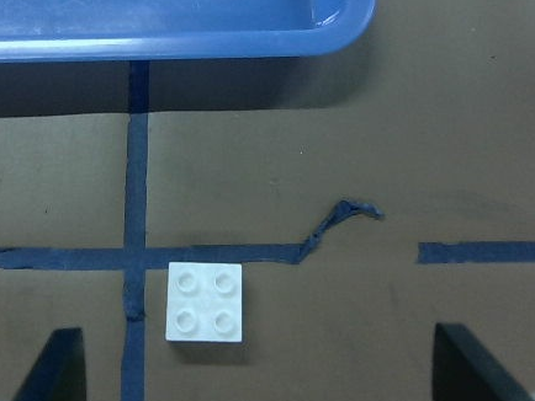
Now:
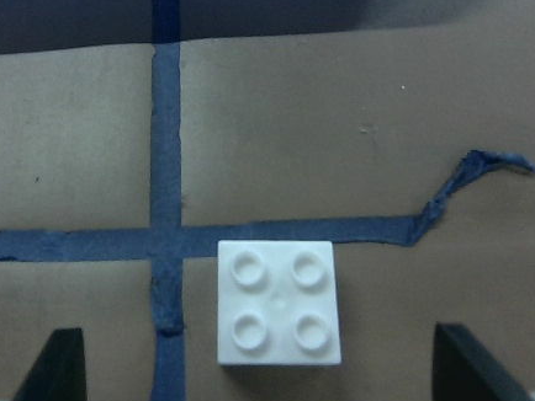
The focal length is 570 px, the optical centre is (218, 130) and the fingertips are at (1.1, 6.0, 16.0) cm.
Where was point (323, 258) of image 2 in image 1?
[234, 276]
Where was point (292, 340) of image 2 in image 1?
[212, 327]
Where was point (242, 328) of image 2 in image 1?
[181, 319]
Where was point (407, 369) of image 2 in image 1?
[286, 345]
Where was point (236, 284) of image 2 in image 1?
[179, 291]
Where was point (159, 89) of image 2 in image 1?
[132, 148]
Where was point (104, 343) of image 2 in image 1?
[91, 326]
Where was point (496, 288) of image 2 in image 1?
[347, 294]
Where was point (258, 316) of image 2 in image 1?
[191, 312]
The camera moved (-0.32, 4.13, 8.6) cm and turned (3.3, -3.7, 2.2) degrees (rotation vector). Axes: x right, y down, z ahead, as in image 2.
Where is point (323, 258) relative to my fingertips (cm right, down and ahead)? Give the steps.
Match in image 1: (234, 276)
Lens distortion: small
Corrected for the turn = (234, 276) rotated by (-3.3, 3.7, -2.2) degrees = (278, 311)
Disparity in y = 311 - 258 = 53 px
Pixels from centre = 311 - 130 = 181 px
Depth = (focal length * move down - pixels from centre * move ahead) / disparity = (570 * 4.13 - 181 * 8.6) / 53 = (2354.1 - 1556.6) / 53 = 797.5 / 53 = 15.0 cm
Right of the camera = (x - centre x) * depth / focal length = (323 - 218) * 15.0 / 570 = 2.8 cm
Down from the camera = (y - centre y) * depth / focal length = (258 - 130) * 15.0 / 570 = 3.4 cm
Offset = (right, down, depth) - fingertips = (2.8, 3.4, 15.0) - (1.1, 6.0, 16.0) = (1.7, -2.6, -1.0) cm
Between the fingers? no
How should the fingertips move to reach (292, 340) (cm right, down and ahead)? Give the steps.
Match in image 1: (212, 327)
Lens distortion: small
Corrected for the turn = (212, 327) rotated by (-3.3, 3.7, -2.2) degrees = (258, 364)
Disparity in x = 258 - 292 = -34 px
Pixels from centre = 258 - 218 = 40 px
Depth = (focal length * move right - pixels from centre * move ahead) / disparity = (570 * (-0.32) - 40 * 8.6) / (-34) = (-182.4 - 344) / (-34) = -526.4 / (-34) = 15.5 cm
Right of the camera = (x - centre x) * depth / focal length = (292 - 218) * 15.5 / 570 = 2.0 cm
Down from the camera = (y - centre y) * depth / focal length = (340 - 130) * 15.5 / 570 = 5.7 cm
Offset = (right, down, depth) - fingertips = (2.0, 5.7, 15.5) - (1.1, 6.0, 16.0) = (0.9, -0.3, -0.5) cm
Between the fingers? yes
